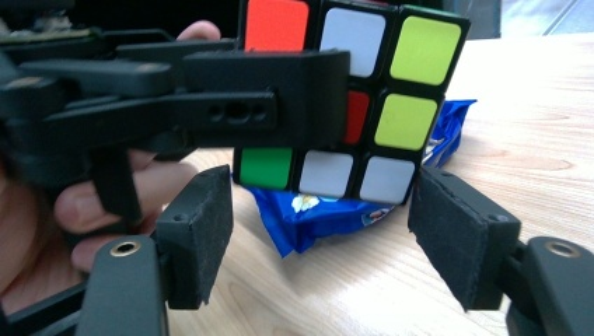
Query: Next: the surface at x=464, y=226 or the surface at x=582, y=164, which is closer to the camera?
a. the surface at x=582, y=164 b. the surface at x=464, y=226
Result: b
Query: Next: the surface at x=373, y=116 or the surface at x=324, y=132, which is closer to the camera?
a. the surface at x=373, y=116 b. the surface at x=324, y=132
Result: b
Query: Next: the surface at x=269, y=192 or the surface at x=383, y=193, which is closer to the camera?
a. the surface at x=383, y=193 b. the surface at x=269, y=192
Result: a
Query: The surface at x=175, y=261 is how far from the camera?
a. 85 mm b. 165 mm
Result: a
